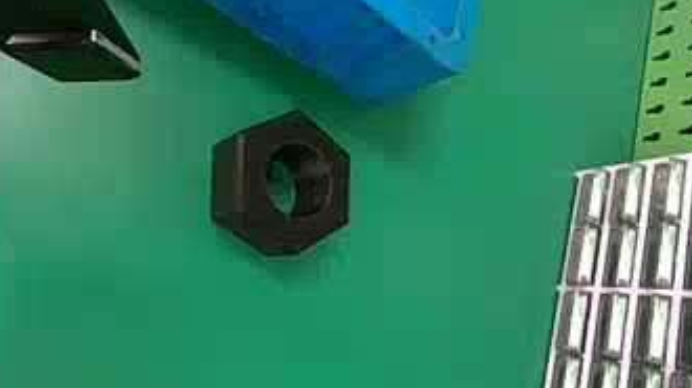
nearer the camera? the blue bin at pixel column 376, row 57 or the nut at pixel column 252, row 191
The nut is nearer the lens.
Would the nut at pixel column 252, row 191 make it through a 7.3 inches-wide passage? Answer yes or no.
yes
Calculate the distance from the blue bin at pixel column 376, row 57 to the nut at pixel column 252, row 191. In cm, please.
About 13.5 centimetres, straight-line.
